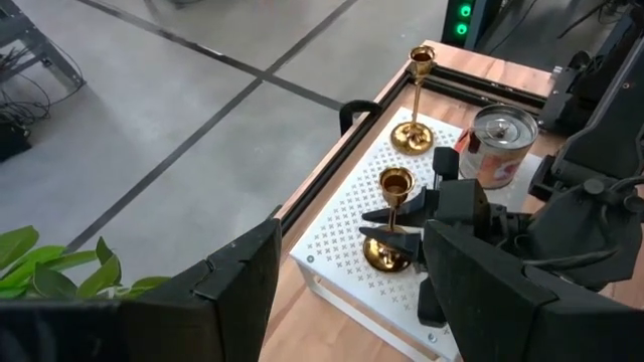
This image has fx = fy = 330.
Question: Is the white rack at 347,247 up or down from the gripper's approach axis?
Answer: down

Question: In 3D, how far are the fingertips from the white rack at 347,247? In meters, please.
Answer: 0.333

